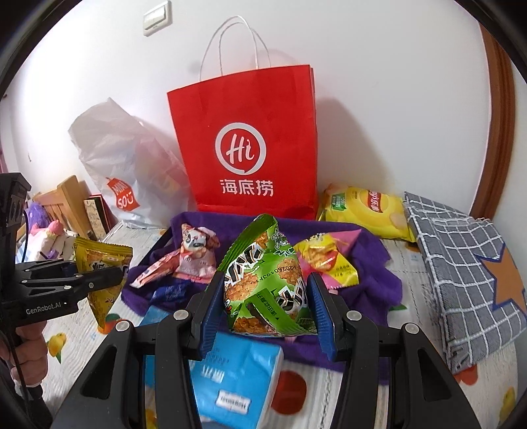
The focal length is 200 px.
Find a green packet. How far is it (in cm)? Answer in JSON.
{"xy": [264, 288], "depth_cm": 9.3}
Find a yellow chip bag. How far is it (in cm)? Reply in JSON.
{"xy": [112, 256], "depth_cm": 15.1}
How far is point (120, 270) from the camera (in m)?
0.153
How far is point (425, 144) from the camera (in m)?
0.304
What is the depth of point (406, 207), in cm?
29.6
